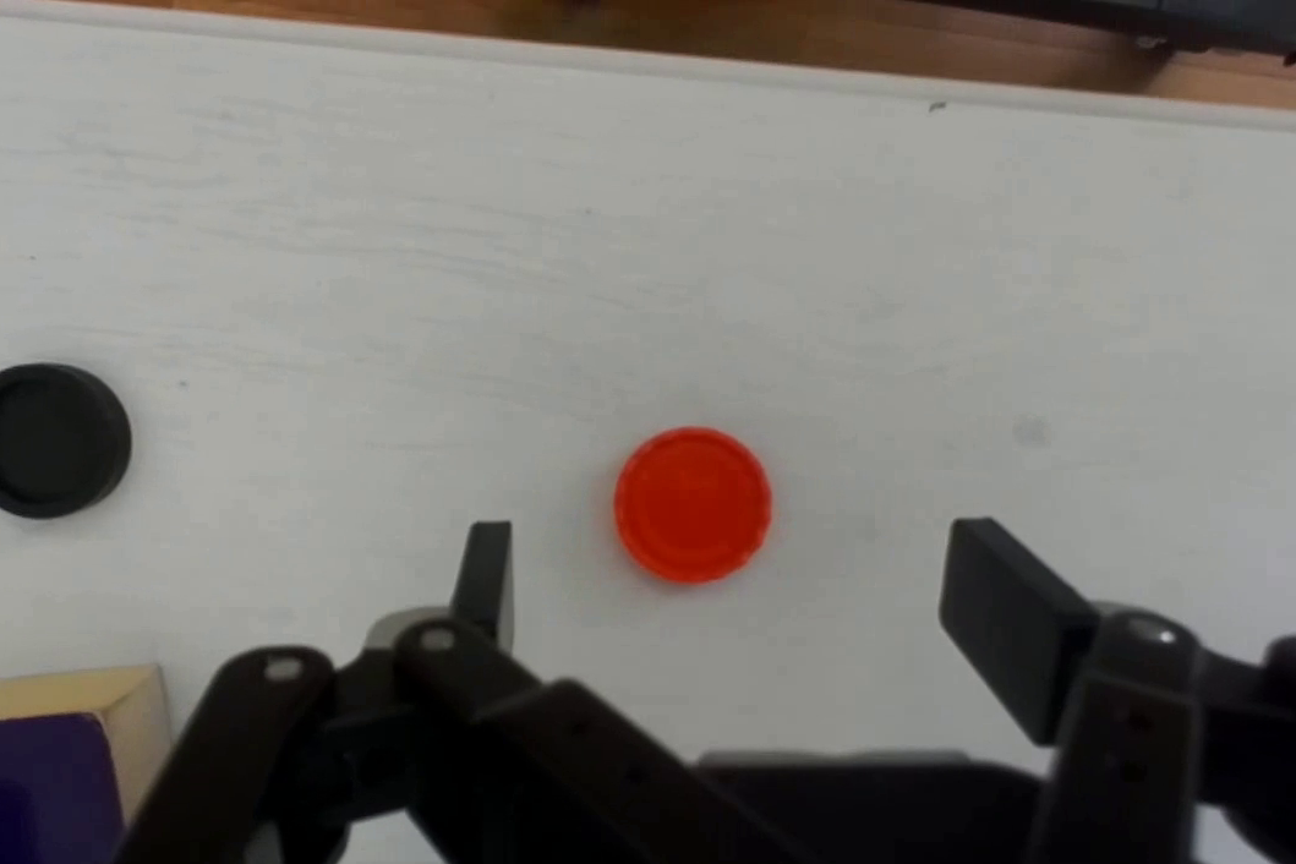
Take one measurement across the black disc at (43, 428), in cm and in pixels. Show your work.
Actual size ≈ 3.1 cm
Opposite edges: (37, 364), (53, 518)
Apparent size = √((53 − 37)² + (518 − 364)²) = 155 px
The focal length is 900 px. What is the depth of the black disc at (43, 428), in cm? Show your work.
Distance from the camera = focal length × actual size / apparent size = 900 × 3.1 / 155 = 18.0 cm
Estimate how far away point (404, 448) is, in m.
0.19
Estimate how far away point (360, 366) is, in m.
0.19
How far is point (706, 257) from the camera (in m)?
0.18
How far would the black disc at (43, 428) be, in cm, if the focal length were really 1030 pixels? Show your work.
Distance from the camera = focal length × actual size / apparent size = 1030 × 3.1 / 155 = 20.6 cm
